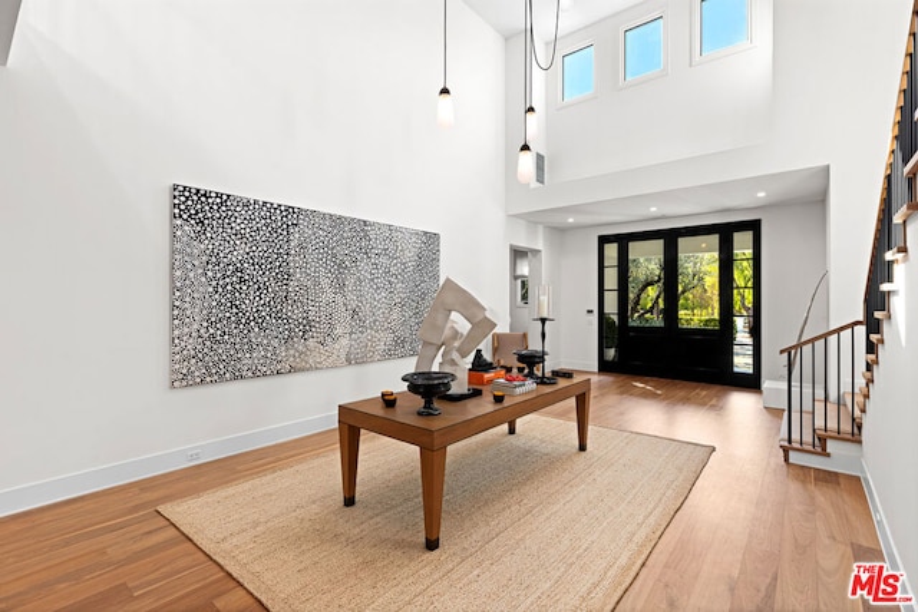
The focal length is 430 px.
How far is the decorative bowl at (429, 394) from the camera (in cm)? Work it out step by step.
Edge pixels: (401, 378), (455, 378)
Physical size ≈ 29.3 cm
Size in the image = 455 - 401 = 54 px
Distance = focal length × physical size / size in the image = 430 × 29.3 / 54 = 233.3 cm
